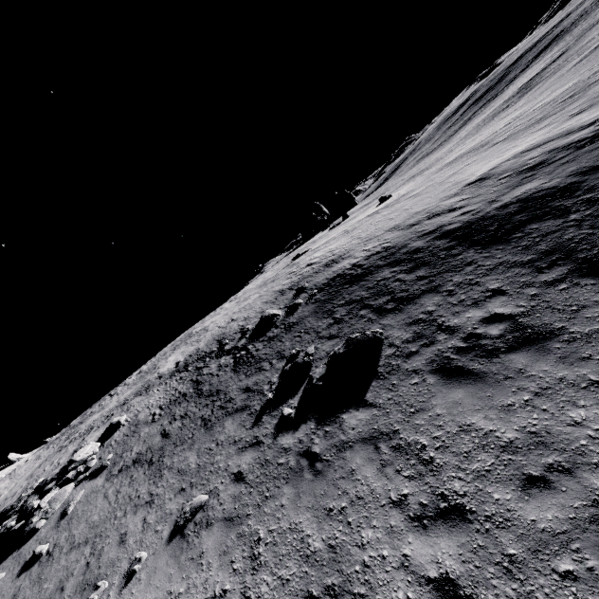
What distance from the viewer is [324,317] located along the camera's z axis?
1404 cm

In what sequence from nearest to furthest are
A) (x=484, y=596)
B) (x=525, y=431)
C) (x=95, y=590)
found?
(x=484, y=596), (x=525, y=431), (x=95, y=590)

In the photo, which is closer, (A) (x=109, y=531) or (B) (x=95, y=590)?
(B) (x=95, y=590)

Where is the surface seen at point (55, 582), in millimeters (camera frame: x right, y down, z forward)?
(-7306, 8471, 9124)

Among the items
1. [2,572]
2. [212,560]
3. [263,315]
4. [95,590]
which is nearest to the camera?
[212,560]

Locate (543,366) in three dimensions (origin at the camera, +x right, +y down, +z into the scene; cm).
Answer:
(485, 133, 601)

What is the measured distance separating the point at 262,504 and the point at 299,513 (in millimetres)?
1260

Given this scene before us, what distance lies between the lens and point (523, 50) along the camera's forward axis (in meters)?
69.9

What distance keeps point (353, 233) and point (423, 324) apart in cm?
1622

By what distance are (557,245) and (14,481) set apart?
34.3 m

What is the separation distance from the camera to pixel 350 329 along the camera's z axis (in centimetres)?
1183

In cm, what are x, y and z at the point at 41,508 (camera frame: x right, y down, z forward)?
(-1087, 880, 1282)

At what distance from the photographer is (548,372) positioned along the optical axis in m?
5.85

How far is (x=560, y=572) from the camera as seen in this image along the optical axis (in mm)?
3765

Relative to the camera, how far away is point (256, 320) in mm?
19559

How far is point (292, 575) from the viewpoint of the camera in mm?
5679

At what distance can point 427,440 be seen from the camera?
629cm

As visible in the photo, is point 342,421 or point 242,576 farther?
point 342,421

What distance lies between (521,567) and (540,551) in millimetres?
330

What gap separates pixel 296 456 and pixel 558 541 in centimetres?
548

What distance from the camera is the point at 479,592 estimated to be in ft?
13.4

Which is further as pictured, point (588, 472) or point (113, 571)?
point (113, 571)

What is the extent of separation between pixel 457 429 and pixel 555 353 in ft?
8.15
